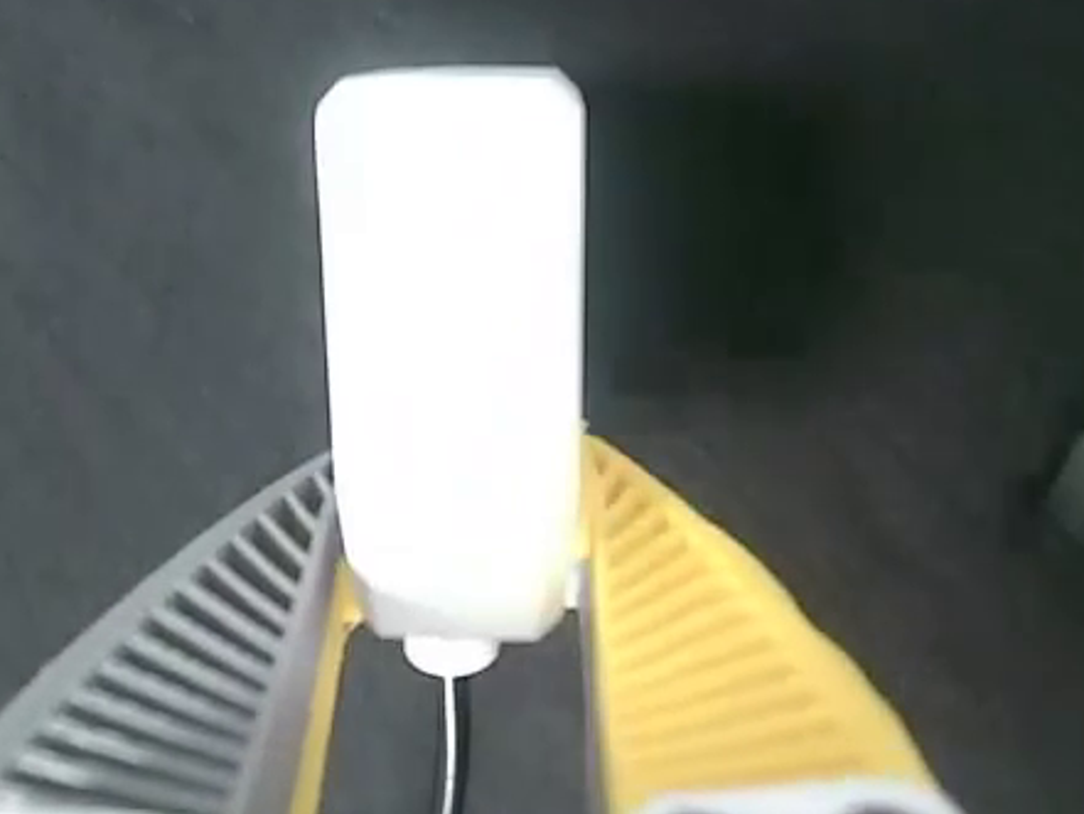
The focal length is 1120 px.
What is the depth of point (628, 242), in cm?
13.0
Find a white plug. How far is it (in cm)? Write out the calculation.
Pixel: (448, 320)
Opposite edges: (330, 371), (581, 371)
Size in pixels = 581 - 330 = 251 px
Physical size ≈ 2.2 cm
Depth = focal length × physical size / size in pixels = 1120 × 2.2 / 251 = 9.8 cm
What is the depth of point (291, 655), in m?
0.093
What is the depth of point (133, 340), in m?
0.144
